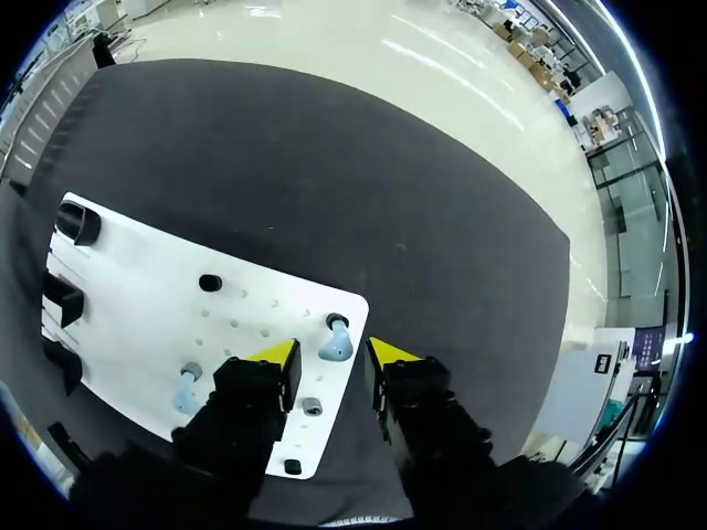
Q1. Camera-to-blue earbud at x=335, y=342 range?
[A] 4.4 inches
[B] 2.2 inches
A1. A

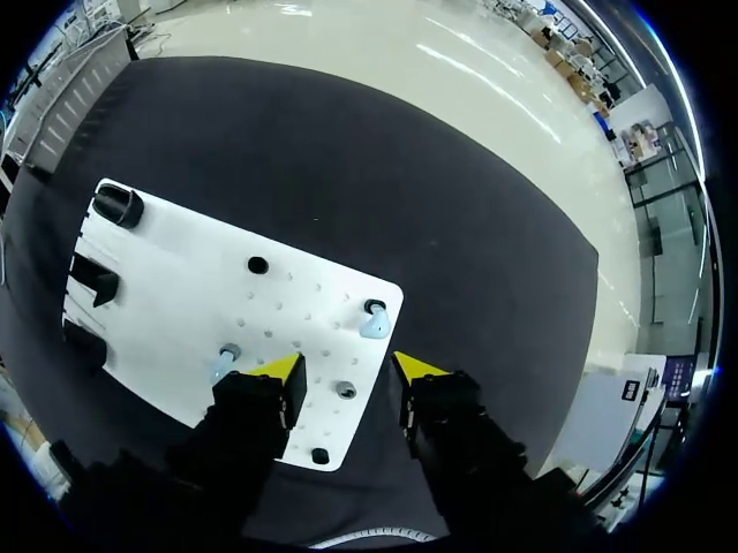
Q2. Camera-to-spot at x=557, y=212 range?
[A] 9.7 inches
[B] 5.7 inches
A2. A

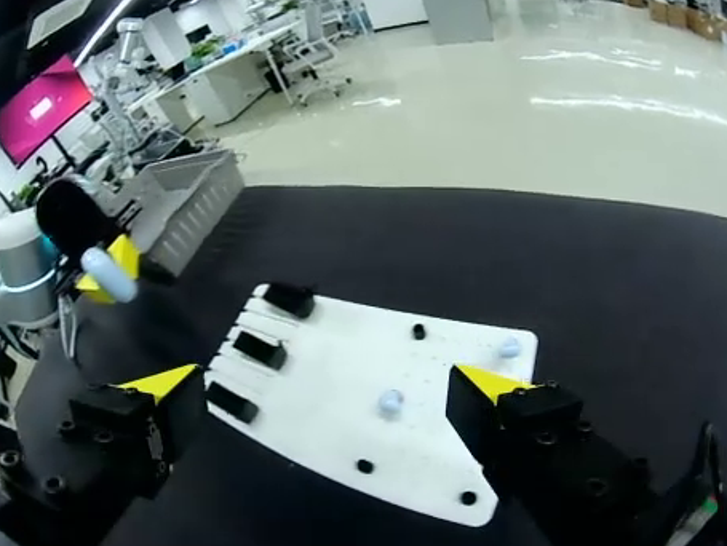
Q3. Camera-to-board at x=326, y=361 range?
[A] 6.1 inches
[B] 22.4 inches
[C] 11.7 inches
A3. C

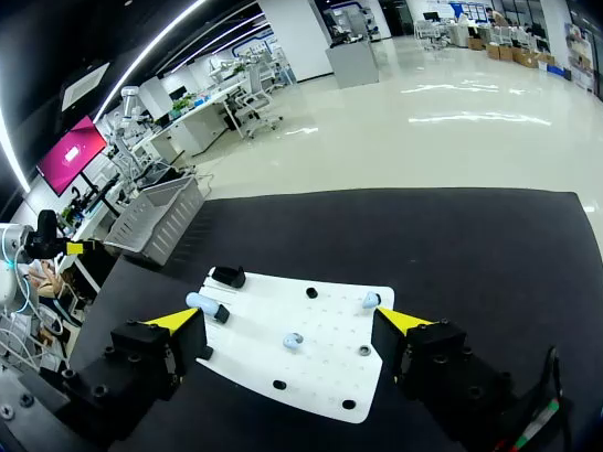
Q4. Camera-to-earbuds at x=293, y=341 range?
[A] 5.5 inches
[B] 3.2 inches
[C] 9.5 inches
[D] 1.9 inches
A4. C

